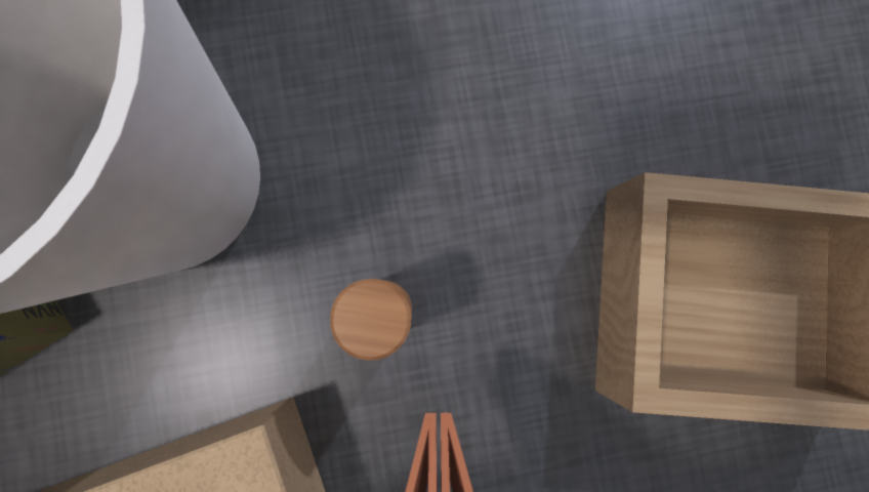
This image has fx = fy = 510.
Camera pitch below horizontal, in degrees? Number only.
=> 85
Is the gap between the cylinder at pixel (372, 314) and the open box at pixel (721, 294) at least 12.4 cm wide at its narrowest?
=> no
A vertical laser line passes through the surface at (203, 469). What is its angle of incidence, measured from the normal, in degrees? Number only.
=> 0
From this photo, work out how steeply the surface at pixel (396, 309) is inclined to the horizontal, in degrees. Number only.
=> 0
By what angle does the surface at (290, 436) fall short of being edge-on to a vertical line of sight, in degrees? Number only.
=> 0
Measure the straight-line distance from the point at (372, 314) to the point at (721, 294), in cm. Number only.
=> 11.8
